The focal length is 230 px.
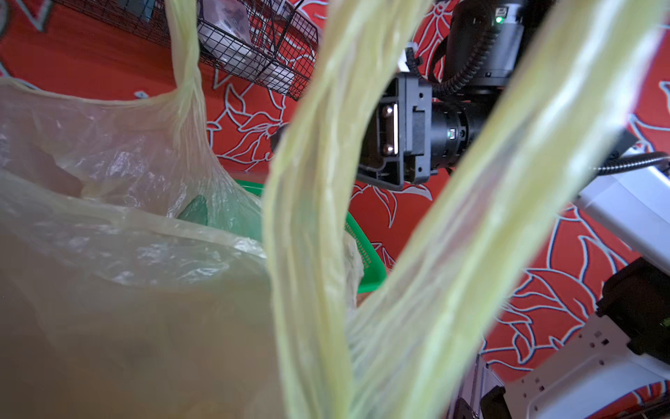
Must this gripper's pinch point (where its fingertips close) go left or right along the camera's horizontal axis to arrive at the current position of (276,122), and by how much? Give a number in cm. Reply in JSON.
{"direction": "left", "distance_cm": 17.7}

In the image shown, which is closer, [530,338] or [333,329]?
[333,329]

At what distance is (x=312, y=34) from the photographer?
1.761 ft

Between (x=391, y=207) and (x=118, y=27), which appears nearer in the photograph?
(x=118, y=27)

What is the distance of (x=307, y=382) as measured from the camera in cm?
6.3

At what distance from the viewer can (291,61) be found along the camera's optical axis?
0.562 m

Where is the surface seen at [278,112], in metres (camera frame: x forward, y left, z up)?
(0.651, 0.166, 0.235)

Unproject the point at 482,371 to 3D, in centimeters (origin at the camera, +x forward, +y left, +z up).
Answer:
(60.3, -36.9, -40.8)

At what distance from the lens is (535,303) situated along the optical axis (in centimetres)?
56.9

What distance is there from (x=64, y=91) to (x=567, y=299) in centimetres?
102.8

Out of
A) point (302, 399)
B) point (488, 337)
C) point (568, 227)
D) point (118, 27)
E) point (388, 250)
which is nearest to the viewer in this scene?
point (302, 399)

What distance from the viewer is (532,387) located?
33.7 centimetres

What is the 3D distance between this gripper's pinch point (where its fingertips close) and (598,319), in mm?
392

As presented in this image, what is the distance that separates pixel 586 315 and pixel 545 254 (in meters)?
0.138

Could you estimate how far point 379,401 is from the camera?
61 millimetres

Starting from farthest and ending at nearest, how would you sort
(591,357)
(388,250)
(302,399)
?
(388,250) > (591,357) > (302,399)

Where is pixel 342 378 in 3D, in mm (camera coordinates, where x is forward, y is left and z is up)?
(61, -1, -43)

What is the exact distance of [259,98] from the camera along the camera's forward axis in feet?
1.921

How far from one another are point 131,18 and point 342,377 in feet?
1.553

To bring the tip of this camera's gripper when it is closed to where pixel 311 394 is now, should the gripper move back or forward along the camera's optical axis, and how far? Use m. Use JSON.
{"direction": "back", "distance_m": 0.034}

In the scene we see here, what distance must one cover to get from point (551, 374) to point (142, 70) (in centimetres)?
77.2

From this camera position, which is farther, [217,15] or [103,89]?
[103,89]

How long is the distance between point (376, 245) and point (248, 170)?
477mm

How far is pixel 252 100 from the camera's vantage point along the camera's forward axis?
22.71 inches

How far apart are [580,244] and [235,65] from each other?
0.764m

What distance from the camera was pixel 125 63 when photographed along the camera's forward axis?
1.266 feet

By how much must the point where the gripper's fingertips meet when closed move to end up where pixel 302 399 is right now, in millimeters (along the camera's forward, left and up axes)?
(-35, 10, 3)
